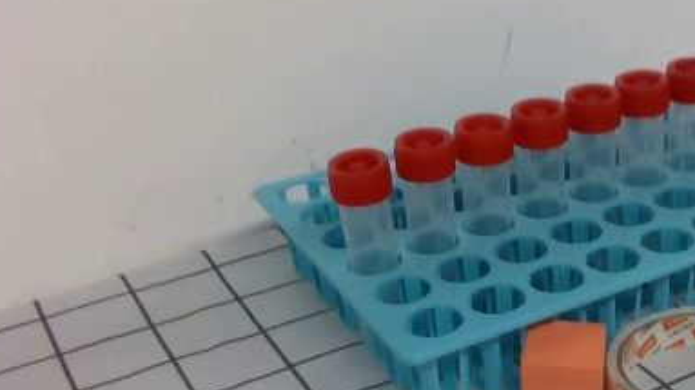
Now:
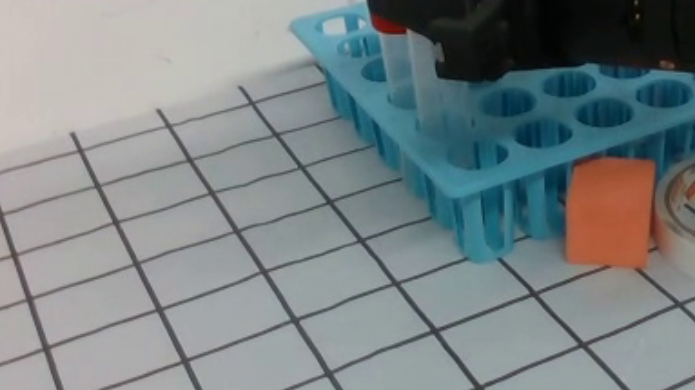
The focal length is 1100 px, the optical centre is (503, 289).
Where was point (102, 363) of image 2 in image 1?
out of view
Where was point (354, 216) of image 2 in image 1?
[314, 381]
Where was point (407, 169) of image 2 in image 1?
[366, 333]
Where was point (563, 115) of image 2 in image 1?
[517, 280]
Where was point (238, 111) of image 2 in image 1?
[201, 275]
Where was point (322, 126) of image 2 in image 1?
[283, 288]
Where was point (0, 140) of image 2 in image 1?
out of view
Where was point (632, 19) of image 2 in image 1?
moved
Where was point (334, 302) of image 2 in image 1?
out of view
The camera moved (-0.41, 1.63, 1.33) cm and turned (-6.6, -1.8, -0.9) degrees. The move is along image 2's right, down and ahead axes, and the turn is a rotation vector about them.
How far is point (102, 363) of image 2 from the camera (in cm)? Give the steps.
Same point in image 1: out of view, so can't triangulate
Depth by eye ≈ 45.5 cm
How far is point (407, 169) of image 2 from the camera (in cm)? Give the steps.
Same point in image 1: (366, 333)
Lens distortion: small
Corrected for the turn = (366, 333) rotated by (6.6, 1.8, 0.9) degrees = (401, 204)
Parallax in y = 204 - 169 = 35 px
Pixels from centre = 204 - 289 = -85 px
Depth = (focal length * move down - pixels from centre * move ahead) / parallax = (1100 * 1.63 - (-85) * 1.33) / 35 = (1793 - (-113.05)) / 35 = 1906.05 / 35 = 54.5 cm
